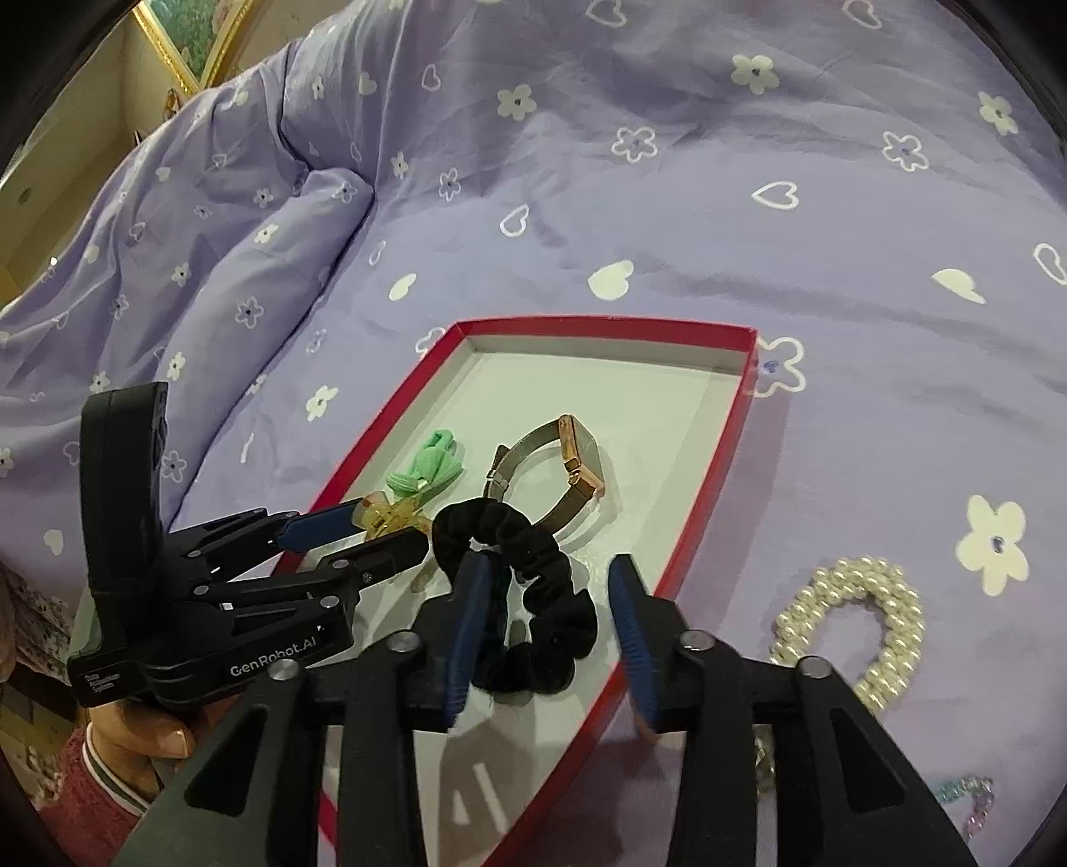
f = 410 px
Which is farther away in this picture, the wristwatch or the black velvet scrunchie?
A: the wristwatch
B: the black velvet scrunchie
A
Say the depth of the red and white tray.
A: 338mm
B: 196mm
B
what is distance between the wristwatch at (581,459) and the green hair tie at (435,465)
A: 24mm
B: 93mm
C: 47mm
B
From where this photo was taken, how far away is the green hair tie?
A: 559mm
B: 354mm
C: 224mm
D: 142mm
C
